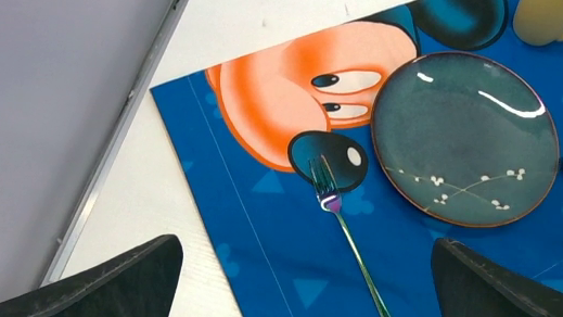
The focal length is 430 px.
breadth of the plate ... 21.2 centimetres
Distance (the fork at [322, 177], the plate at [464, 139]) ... 17.0 centimetres
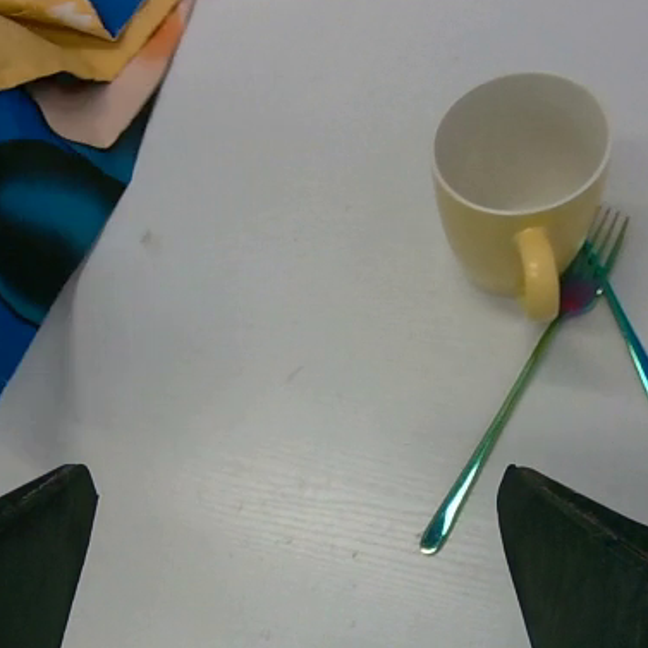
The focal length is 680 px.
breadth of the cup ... 7.9 centimetres
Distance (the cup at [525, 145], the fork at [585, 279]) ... 8.2 centimetres
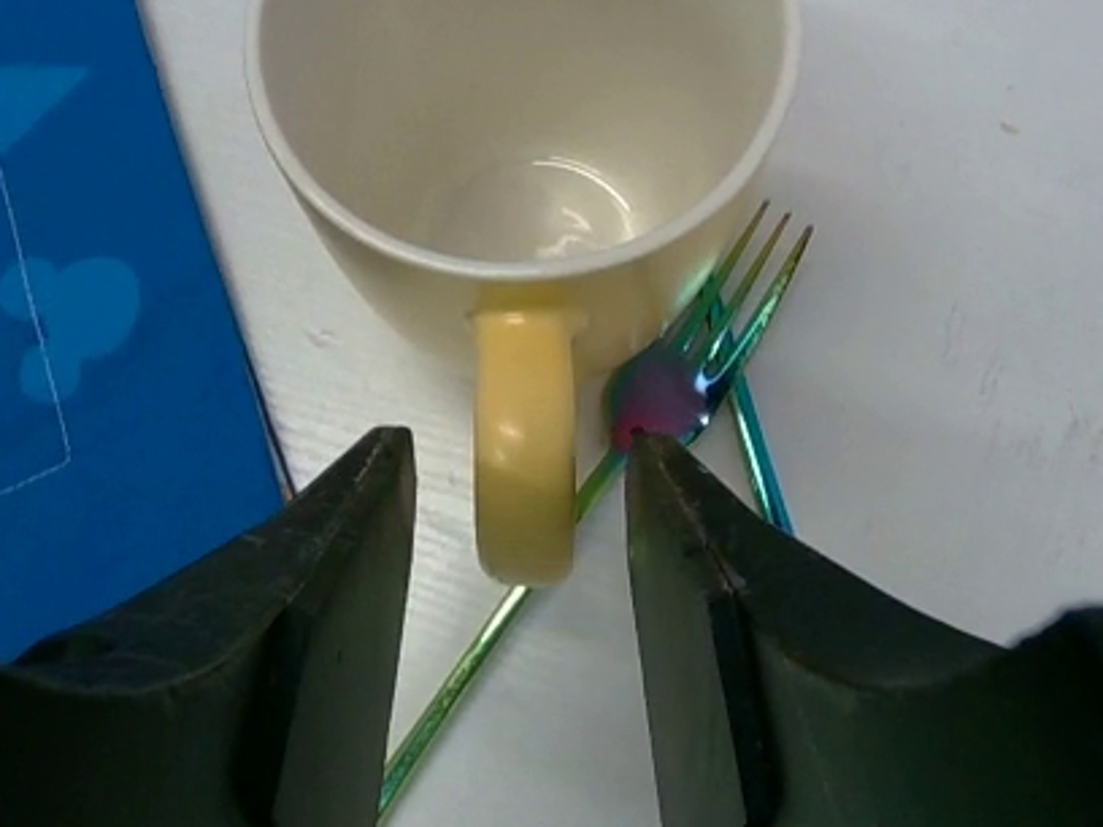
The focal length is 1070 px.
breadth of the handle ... 1.4 centimetres
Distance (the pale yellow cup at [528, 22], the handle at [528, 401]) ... 8.0 centimetres
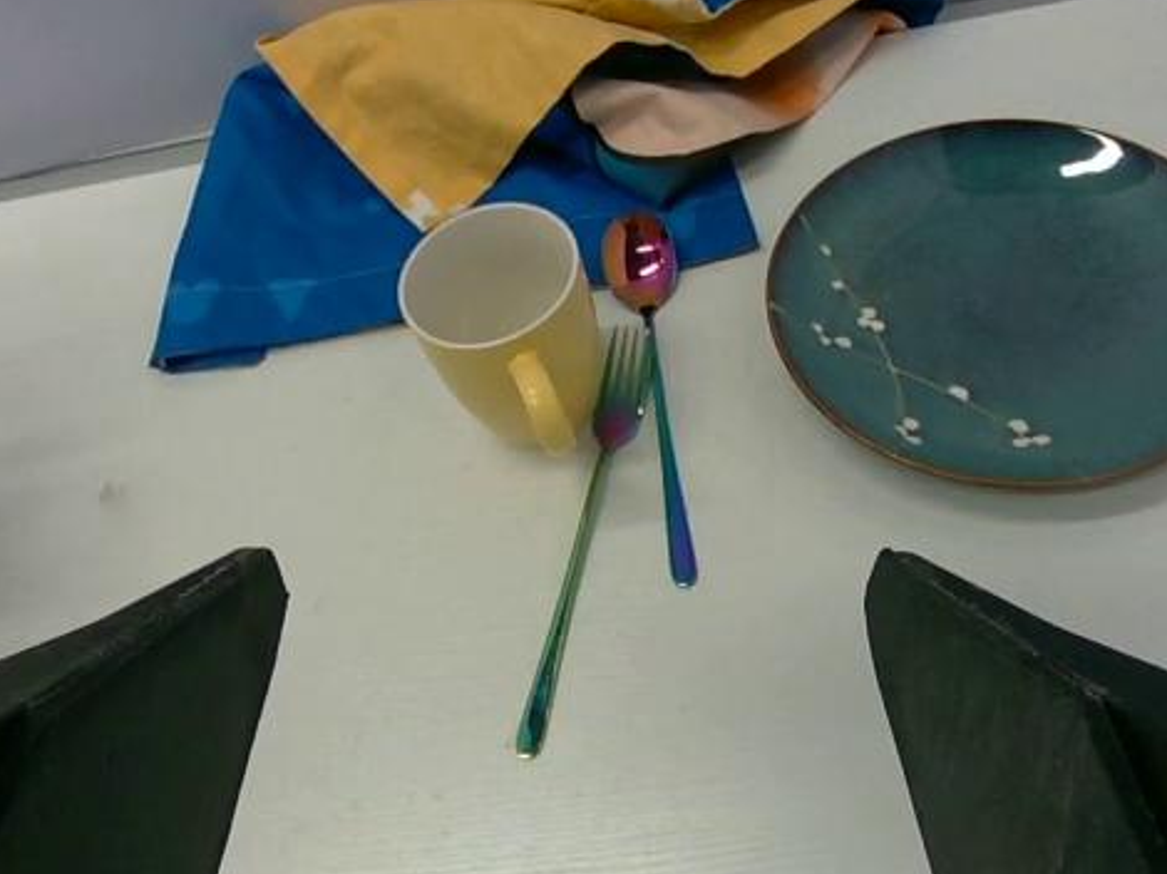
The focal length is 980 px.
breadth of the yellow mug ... 7.2 centimetres
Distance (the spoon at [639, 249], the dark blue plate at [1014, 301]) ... 18.3 centimetres
